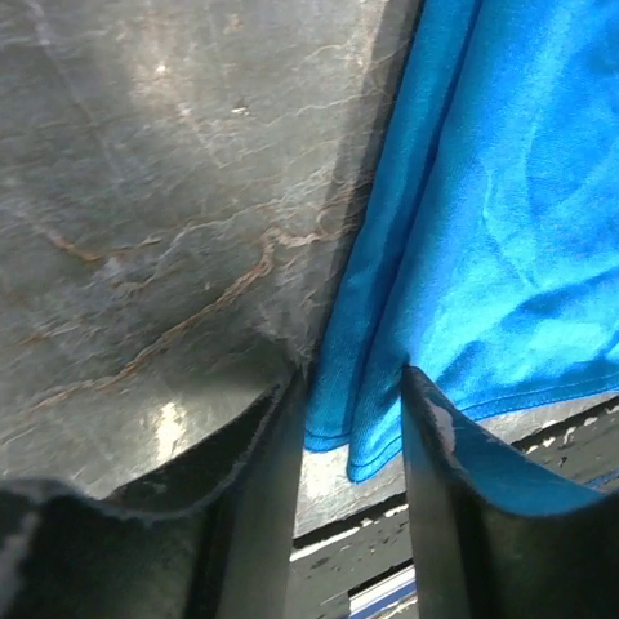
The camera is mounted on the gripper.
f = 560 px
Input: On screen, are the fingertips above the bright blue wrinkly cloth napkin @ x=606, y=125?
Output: no
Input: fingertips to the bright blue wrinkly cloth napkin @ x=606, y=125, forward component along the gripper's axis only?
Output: around 2.8 in
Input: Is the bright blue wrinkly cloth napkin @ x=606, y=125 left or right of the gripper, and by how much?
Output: right 3.1 in
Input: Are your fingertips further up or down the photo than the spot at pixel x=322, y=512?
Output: up
